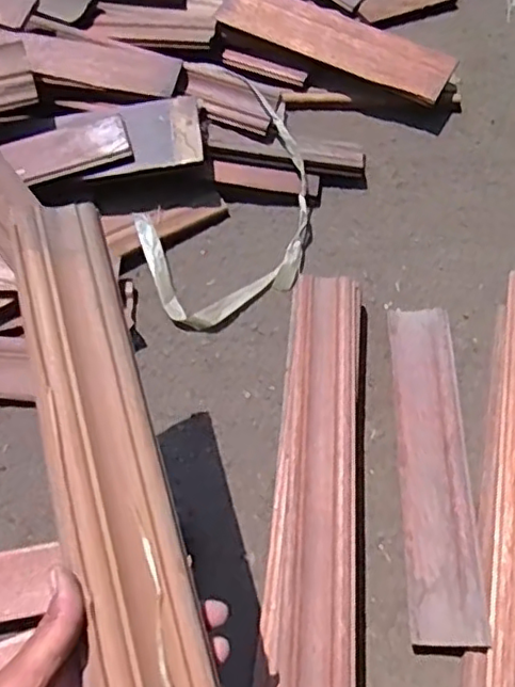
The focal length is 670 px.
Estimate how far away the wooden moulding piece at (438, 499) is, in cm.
62.2
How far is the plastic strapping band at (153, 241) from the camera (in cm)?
77.6
